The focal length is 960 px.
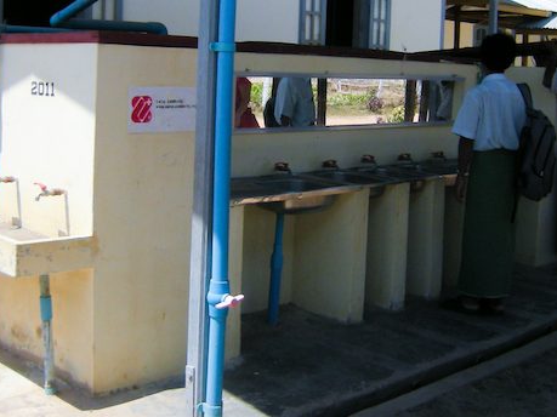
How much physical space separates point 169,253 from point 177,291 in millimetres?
195

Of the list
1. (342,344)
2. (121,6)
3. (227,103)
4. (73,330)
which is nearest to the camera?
(227,103)

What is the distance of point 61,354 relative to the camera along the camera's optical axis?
14.4ft

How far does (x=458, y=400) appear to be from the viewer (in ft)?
14.9

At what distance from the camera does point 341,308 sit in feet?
18.0

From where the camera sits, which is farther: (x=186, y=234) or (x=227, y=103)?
(x=186, y=234)

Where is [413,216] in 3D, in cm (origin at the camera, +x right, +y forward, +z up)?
(84, 603, -5)

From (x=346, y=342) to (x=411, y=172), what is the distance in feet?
4.37

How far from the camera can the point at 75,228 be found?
162 inches

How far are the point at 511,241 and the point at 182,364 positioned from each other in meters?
2.27

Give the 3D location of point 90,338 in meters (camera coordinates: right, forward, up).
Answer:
(-0.81, 4.15, -0.56)

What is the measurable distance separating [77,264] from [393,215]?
2244 millimetres

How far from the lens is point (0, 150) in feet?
14.9

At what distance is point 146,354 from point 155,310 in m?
0.20

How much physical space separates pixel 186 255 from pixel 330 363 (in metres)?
0.97

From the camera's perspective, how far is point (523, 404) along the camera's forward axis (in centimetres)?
458

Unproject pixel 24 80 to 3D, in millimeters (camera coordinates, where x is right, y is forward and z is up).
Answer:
(-1139, 4330, 575)

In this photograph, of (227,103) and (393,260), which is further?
(393,260)

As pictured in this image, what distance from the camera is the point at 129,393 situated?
14.0ft

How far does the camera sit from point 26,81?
4.33 metres

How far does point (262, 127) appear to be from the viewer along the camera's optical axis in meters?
5.30

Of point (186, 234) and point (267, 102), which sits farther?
point (267, 102)

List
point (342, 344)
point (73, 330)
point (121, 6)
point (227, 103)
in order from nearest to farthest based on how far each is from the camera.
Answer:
point (227, 103) < point (73, 330) < point (342, 344) < point (121, 6)
